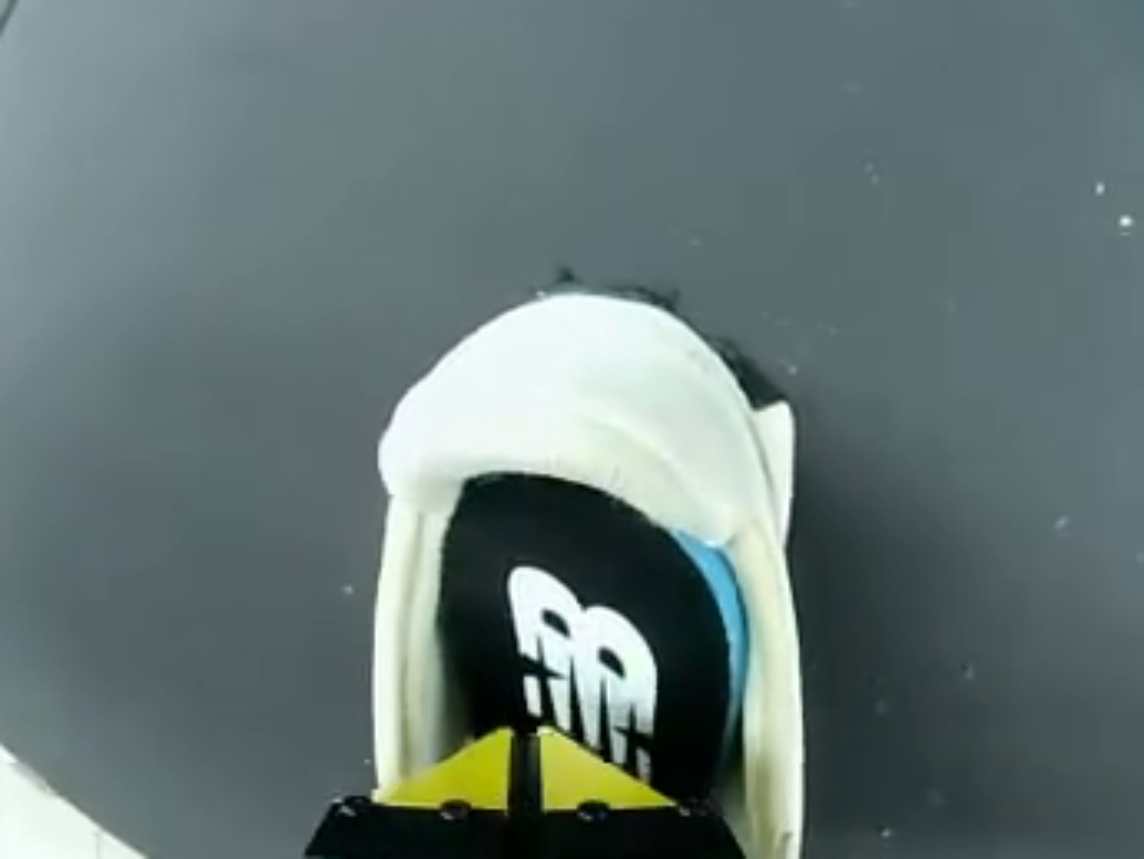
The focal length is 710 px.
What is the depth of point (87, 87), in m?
0.227
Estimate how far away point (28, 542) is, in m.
0.246
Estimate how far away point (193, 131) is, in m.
0.216
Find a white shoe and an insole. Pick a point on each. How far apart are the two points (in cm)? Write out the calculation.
White shoe: at (644, 638), depth ≈ 11.4 cm
Insole: at (578, 615), depth ≈ 11.7 cm
Difference in the image plane ≈ 1.1 cm
Depth difference = 11.7 - 11.4 = 0.3 cm
Straight-line distance = √(difference in the image plane² + depth difference²) = √(1.1² + 0.3²) = 1.1 cm
